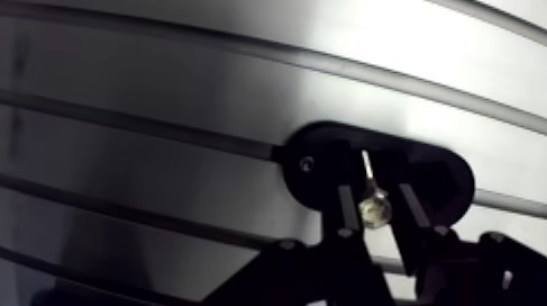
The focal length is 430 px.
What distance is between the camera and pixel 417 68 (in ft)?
0.685

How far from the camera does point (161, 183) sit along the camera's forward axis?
8.77 inches

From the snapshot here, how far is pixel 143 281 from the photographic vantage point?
0.773 ft

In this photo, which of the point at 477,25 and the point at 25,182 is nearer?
the point at 477,25

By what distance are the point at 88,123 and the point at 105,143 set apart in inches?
0.57

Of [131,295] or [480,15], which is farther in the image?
[131,295]

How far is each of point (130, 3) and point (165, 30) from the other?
0.077 feet

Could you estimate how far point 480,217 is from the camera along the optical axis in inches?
8.95

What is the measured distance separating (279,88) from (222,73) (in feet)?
0.094

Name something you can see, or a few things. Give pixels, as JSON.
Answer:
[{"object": "bolt", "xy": [373, 209]}]

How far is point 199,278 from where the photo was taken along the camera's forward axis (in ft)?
0.771

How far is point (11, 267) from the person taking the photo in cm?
23.5

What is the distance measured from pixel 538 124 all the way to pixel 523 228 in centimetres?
6.5

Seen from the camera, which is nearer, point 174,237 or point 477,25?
point 477,25

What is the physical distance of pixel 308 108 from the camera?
213mm

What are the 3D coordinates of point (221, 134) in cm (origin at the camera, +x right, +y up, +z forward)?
(-2.7, 1.0, 22.2)

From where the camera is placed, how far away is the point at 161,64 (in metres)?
0.209

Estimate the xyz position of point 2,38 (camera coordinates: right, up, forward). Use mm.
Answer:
(-154, 65, 204)
